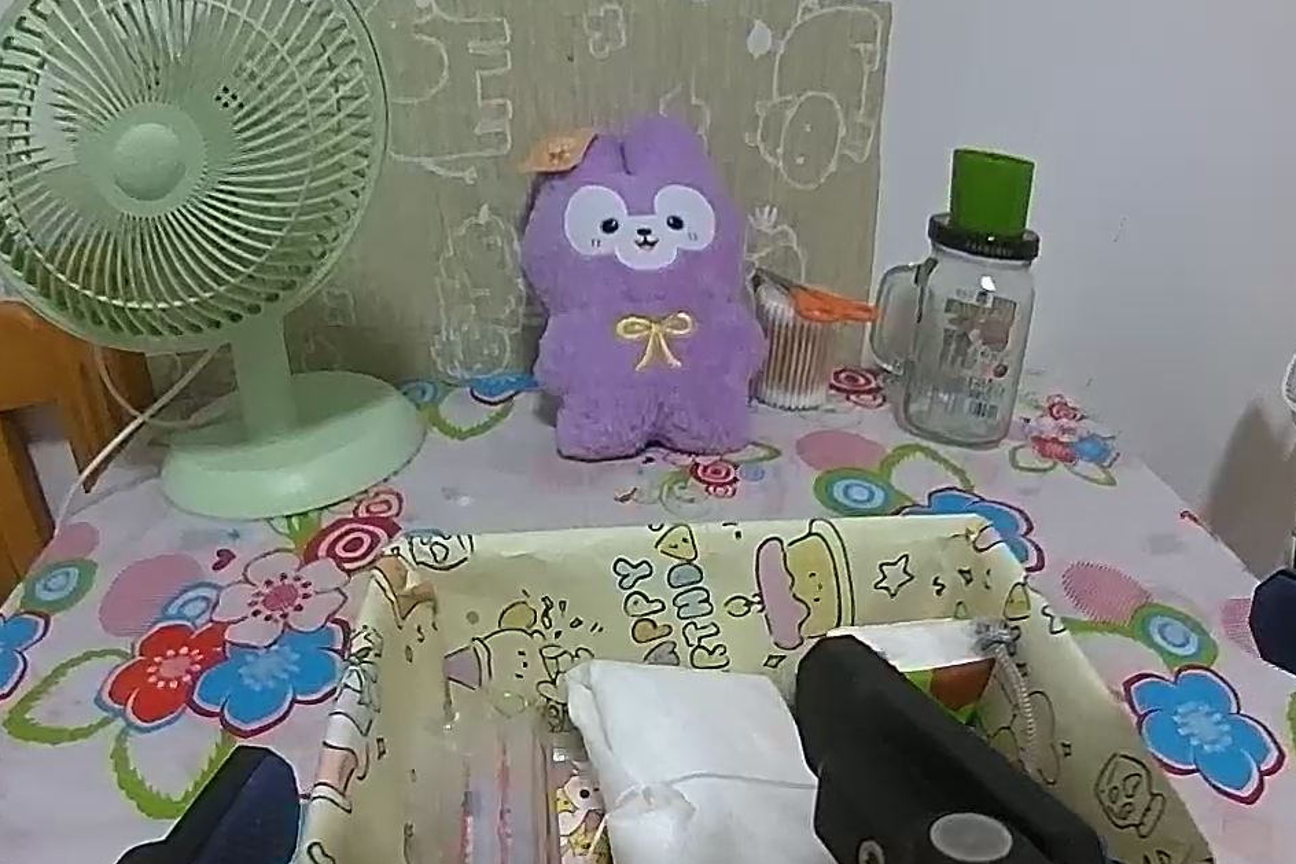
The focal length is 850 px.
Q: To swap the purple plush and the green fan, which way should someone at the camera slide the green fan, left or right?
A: right
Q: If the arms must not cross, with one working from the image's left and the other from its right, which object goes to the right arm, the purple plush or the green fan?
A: the purple plush
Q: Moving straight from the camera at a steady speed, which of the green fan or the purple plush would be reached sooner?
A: the green fan
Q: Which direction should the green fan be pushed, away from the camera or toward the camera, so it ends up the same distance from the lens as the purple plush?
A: away from the camera
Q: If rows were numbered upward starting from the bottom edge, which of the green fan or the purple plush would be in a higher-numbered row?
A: the green fan
